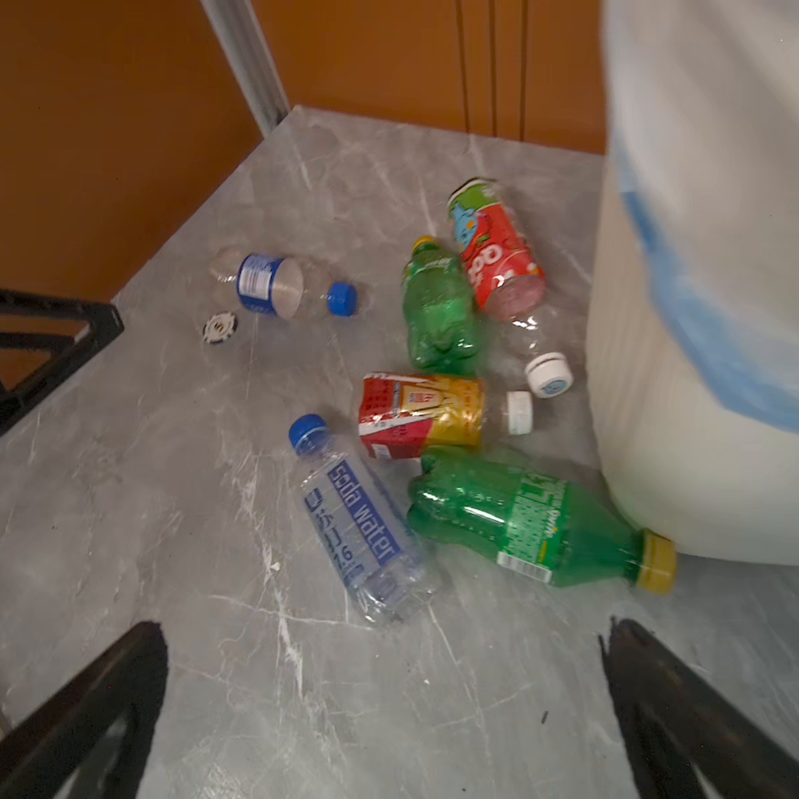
(1) If the arm must approach the green bottle at column 513, row 514 from the side without crossing over the yellow cap at column 655, row 578 in the image, should it come from the right or left?
Solution: left
(2) In image pixel coordinates, with x growing rightward, does the green bottle at column 513, row 514 have a larger x value than the yellow cap at column 655, row 578?
Solution: no
